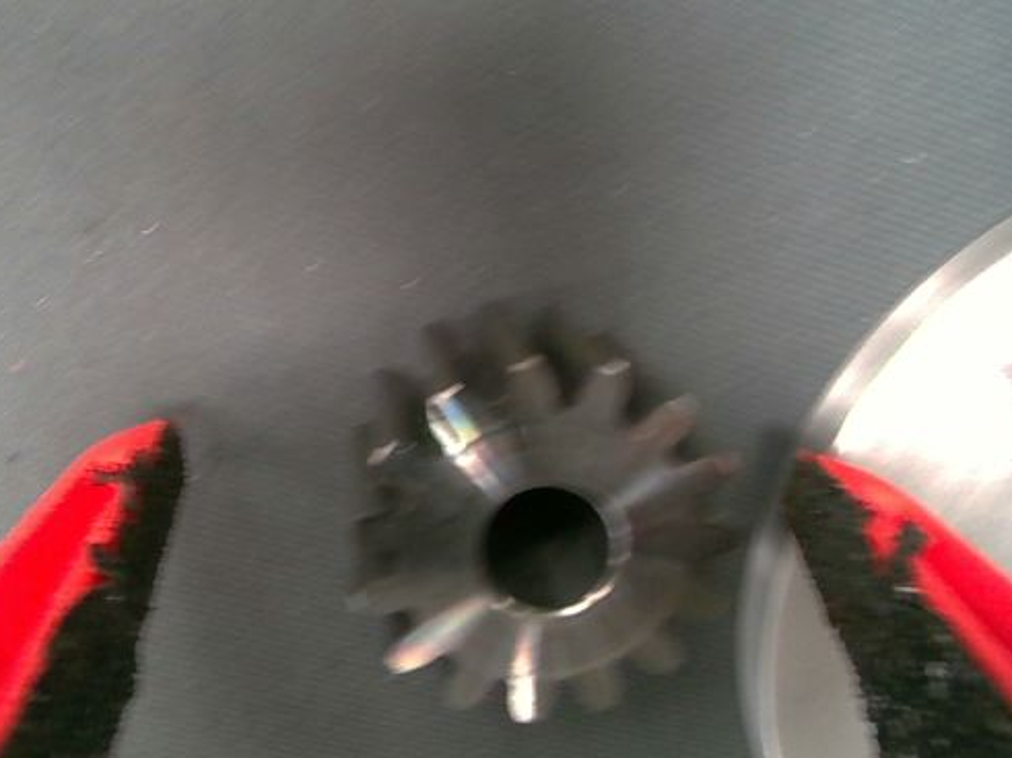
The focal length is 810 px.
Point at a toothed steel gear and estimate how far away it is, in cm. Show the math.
Position in the image: (534, 536)
Opposite edges: (456, 707), (608, 340)
Size in pixels = sqrt((608 - 456)**2 + (707 - 340)**2) = 397 px
True size ~ 4.8 cm
Depth = focal length * true size / size in pixels = 810 * 4.8 / 397 = 9.8 cm
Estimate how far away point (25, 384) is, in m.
0.101
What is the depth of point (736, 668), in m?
0.116
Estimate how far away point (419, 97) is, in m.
0.098
